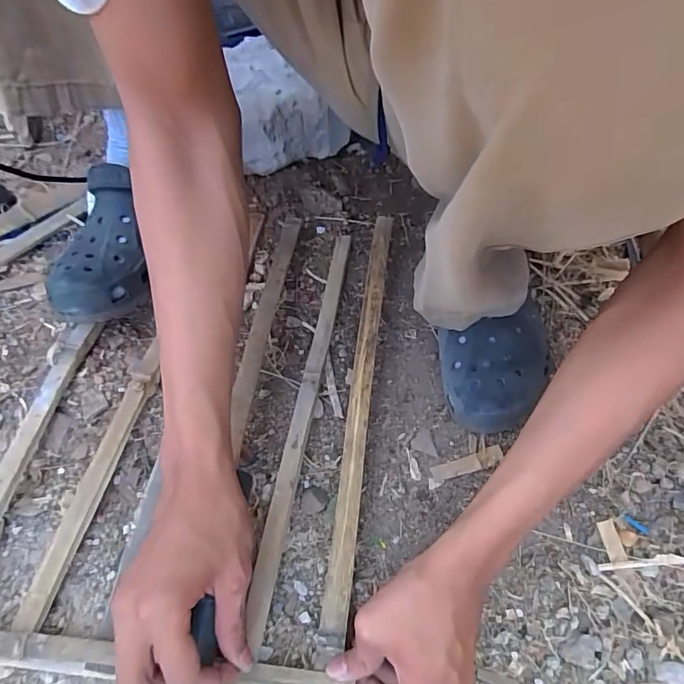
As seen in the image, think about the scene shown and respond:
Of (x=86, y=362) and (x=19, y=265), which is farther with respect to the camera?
(x=19, y=265)

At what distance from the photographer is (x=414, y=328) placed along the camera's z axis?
532 millimetres

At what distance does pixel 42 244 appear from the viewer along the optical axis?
0.634 meters

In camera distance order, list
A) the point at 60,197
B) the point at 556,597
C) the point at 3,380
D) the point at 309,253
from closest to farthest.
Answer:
the point at 556,597, the point at 3,380, the point at 309,253, the point at 60,197

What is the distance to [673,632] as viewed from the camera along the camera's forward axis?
12.13 inches

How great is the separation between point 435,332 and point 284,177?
31.6 centimetres

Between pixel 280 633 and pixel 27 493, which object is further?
pixel 27 493

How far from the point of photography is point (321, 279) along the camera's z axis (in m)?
0.577

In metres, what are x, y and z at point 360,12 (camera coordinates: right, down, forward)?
(0.018, -0.254, 0.408)

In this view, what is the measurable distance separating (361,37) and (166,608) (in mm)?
447

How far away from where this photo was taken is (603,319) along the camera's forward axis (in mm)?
325

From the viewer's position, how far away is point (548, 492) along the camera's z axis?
0.941ft

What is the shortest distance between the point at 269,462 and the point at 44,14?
414 mm

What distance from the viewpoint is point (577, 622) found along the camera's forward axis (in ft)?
1.055

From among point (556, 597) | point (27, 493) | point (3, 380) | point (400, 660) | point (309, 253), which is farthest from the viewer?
point (309, 253)

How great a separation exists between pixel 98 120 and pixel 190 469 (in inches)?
26.87

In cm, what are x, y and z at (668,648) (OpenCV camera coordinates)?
(25.3, 23.7, 30.2)

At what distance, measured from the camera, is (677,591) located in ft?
1.096

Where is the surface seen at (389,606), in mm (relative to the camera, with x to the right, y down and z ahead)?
(33, 180, 284)

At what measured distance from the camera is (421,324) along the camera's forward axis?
0.534m

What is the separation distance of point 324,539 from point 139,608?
0.526ft

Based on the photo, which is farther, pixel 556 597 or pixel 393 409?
pixel 393 409

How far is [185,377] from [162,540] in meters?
0.112
